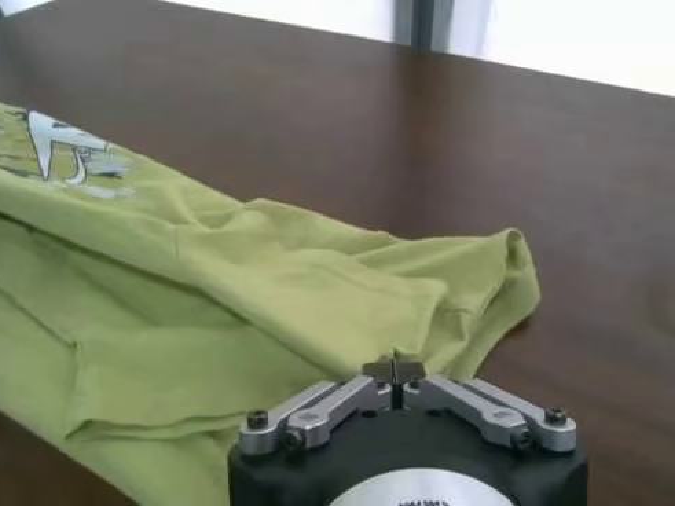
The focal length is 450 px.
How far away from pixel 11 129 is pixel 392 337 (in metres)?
0.391

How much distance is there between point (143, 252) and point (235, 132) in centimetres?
20.3

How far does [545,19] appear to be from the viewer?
646mm

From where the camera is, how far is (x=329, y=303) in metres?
0.278

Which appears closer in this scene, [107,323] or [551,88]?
[107,323]

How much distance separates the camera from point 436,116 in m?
0.459

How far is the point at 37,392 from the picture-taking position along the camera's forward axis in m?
0.281

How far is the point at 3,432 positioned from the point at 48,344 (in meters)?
0.052

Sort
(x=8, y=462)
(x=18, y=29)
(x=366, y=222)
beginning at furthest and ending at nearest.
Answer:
(x=18, y=29) > (x=366, y=222) > (x=8, y=462)

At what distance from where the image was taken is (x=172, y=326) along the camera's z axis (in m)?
0.289

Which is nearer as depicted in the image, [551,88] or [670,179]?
[670,179]

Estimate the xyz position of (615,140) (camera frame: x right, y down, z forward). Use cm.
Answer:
(26.2, -10.6, 40.9)

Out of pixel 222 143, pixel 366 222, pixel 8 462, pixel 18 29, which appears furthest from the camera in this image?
pixel 18 29

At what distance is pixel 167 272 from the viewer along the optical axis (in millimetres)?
295

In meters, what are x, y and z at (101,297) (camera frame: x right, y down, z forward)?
(-0.156, 0.030, 0.310)

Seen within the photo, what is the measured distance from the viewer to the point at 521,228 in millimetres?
338

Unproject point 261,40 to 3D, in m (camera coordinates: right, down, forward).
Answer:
(-0.102, -0.289, 0.630)

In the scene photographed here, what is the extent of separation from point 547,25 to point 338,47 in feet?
1.048

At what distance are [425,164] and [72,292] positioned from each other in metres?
0.291

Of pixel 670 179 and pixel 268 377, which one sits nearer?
pixel 268 377

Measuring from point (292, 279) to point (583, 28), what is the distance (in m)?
0.615

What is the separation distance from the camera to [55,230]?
32.2 centimetres

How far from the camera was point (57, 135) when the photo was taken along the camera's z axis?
1.379 ft
